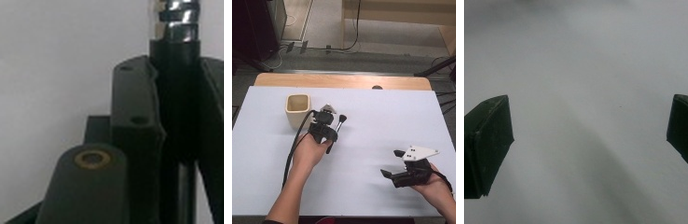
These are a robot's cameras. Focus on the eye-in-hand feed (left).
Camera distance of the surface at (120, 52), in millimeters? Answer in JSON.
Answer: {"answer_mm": 142}
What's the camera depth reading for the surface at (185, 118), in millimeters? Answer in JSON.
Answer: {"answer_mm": 93}
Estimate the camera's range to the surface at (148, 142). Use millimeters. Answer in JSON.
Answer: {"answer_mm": 76}
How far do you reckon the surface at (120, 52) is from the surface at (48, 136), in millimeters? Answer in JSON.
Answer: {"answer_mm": 37}
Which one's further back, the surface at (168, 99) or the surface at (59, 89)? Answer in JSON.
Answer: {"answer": "surface at (59, 89)"}
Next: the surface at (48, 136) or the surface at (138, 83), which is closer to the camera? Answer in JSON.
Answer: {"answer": "surface at (138, 83)"}
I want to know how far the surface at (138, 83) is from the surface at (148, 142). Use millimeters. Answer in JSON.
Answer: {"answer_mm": 17}
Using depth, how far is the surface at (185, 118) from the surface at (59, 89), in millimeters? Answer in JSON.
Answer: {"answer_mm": 58}
